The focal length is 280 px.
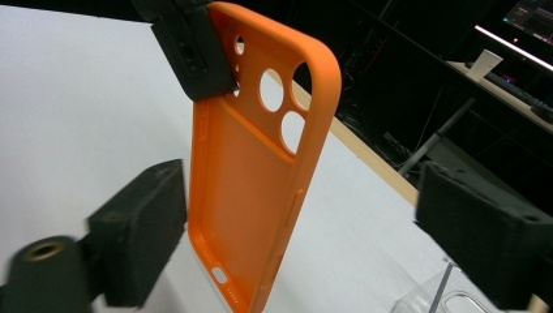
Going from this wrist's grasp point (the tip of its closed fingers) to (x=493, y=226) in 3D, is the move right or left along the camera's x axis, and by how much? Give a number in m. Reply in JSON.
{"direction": "right", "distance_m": 0.043}

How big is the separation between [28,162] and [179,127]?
0.144 meters

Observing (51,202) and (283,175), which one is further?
(51,202)

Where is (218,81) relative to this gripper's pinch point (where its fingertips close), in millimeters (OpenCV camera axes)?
(-34, -40, 14)

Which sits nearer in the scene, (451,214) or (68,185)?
(451,214)

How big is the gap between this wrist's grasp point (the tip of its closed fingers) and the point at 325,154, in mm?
320

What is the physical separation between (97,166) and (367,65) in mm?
1998

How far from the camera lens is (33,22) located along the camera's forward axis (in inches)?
14.37

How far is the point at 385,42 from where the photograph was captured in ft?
6.087

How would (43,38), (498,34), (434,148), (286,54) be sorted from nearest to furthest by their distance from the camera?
1. (286,54)
2. (43,38)
3. (498,34)
4. (434,148)

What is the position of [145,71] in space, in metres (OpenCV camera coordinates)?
(-0.181, -0.117, 0.390)

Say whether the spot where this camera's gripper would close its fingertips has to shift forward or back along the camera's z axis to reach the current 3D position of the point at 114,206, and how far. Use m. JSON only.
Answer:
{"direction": "back", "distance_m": 0.048}

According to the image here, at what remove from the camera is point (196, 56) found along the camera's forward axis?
0.382 feet

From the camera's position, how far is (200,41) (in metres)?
0.115

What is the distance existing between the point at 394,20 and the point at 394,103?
0.585 m

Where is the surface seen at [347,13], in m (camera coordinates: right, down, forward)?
(0.364, -0.722, 1.431)

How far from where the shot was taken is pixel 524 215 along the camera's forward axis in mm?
62

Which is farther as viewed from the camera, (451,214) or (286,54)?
(286,54)

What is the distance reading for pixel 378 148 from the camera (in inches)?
76.11

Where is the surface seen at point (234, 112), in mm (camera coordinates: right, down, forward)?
(-20, -21, 135)

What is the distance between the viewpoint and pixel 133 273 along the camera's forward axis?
2.44 inches

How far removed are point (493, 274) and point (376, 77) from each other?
1995 mm

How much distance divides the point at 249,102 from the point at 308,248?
0.666ft

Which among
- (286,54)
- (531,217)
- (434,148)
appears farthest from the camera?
(434,148)

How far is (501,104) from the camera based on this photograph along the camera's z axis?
87.5cm

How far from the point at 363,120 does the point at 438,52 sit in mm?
626

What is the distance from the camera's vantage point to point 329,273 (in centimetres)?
27.4
